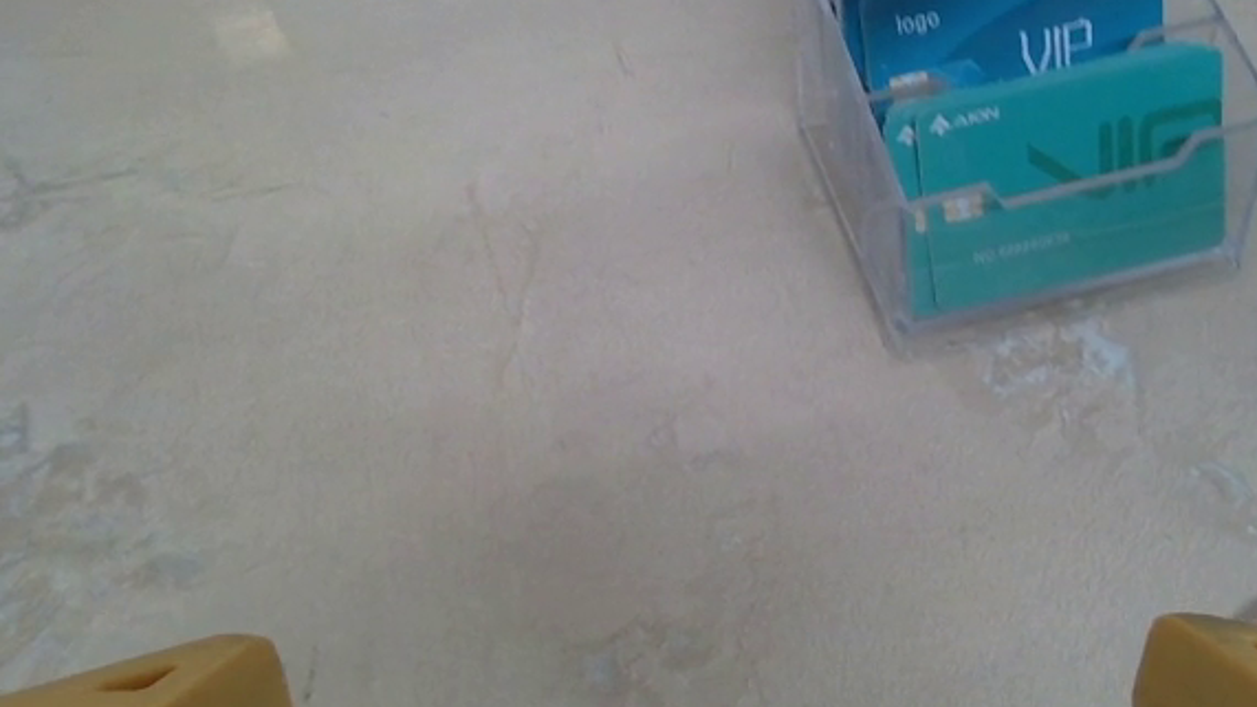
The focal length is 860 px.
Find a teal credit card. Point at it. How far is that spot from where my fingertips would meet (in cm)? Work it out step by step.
Where the fingertips would meet: at (703, 662), depth ≈ 9.4 cm
Teal credit card: at (1004, 161), depth ≈ 22.6 cm
Forward = object depth - fingertip depth = 22.6 - 9.4 = 13.2 cm
Right of the fingertips ≈ 8.1 cm
Down from the fingertips ≈ -8.4 cm
Total distance = sqrt(forward^2 + right^2 + down^2) = sqrt(13.2^2 + 8.1^2 + (-8.4)^2) = 17.6 cm
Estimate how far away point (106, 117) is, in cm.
32.3
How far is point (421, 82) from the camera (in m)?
0.318
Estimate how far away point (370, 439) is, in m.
0.244
